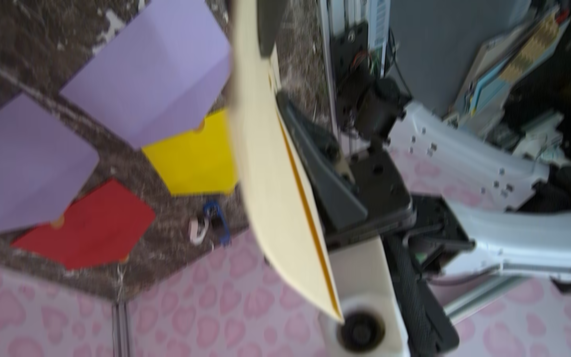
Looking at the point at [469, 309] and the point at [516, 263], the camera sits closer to the point at [516, 263].
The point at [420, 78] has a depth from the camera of 65.6 centimeters.
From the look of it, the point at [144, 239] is 57.2 centimeters from the camera.
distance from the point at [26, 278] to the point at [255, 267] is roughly 51.9 centimeters
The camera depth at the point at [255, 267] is 72.4 centimeters.
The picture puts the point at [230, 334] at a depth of 64.3 centimeters.
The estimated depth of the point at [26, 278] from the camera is 49.7 centimeters.
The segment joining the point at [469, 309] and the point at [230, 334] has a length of 52.8 centimeters.
